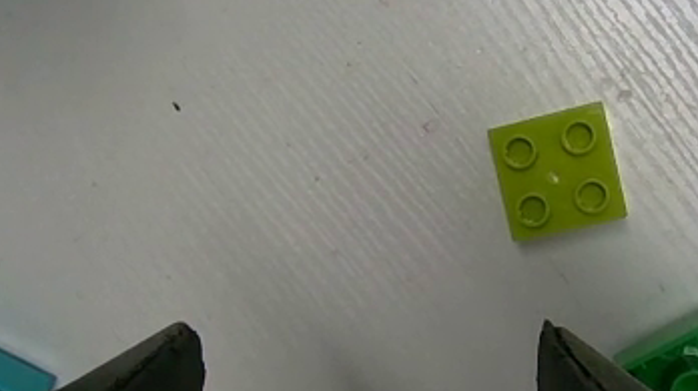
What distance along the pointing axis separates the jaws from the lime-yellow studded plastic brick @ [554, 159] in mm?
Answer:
about 72 mm
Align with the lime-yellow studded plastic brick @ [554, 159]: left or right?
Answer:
right
